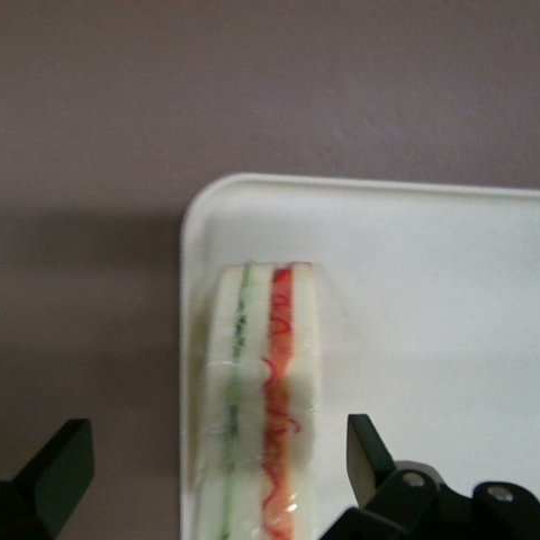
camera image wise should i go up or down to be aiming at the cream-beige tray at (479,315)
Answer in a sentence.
Move the hand up.
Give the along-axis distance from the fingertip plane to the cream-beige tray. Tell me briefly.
9 centimetres in the pointing direction.
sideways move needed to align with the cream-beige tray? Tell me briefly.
About 13 centimetres right, I think.
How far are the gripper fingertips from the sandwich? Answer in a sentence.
It measures 2 centimetres.
